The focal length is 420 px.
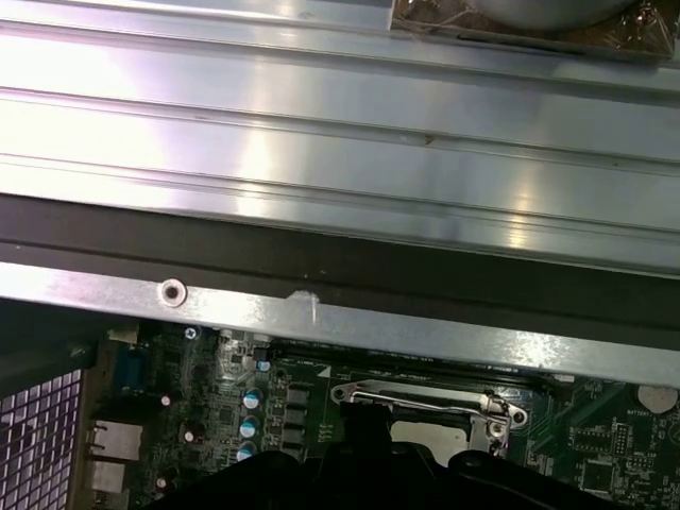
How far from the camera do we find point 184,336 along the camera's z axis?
0.23m

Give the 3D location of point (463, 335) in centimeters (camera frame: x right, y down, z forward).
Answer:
(2.2, 1.3, 7.3)

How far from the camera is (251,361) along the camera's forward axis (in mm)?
224

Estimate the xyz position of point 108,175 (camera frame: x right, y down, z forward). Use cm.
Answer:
(-13.8, -5.0, 24.9)

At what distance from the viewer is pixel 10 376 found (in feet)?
0.44

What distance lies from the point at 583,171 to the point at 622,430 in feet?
0.48

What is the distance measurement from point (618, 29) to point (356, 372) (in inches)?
9.63

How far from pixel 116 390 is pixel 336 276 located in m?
0.20

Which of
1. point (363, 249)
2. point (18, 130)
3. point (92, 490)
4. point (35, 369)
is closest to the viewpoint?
point (363, 249)

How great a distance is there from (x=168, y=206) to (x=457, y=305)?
221mm

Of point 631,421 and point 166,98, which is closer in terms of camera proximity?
point 631,421

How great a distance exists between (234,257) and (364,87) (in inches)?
8.15

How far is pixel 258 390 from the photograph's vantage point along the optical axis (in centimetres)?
22.4

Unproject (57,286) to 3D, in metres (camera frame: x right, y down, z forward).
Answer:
(-0.051, 0.005, 0.075)

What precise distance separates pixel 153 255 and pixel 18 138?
0.24 metres

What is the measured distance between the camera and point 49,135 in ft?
0.80

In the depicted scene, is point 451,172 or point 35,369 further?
point 451,172

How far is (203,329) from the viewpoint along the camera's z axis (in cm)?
22.6

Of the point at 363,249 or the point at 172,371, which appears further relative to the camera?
the point at 172,371

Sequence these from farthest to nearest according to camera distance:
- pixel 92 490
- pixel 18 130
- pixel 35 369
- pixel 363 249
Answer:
1. pixel 18 130
2. pixel 92 490
3. pixel 35 369
4. pixel 363 249

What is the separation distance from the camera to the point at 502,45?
24.7 centimetres

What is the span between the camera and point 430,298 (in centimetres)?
7.3

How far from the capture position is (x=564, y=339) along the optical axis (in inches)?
2.86
